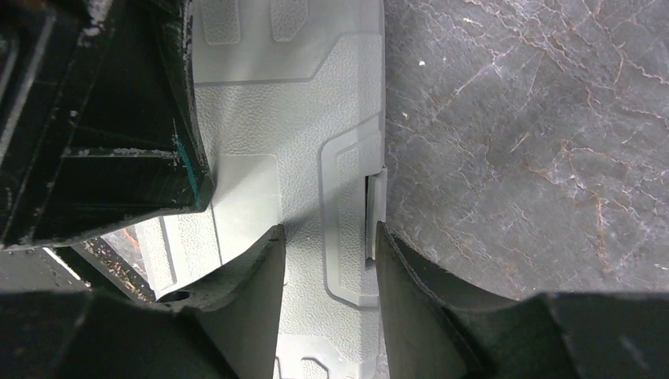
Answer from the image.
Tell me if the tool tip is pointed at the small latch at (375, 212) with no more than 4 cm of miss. yep
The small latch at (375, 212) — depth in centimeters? Roughly 15.1 cm.
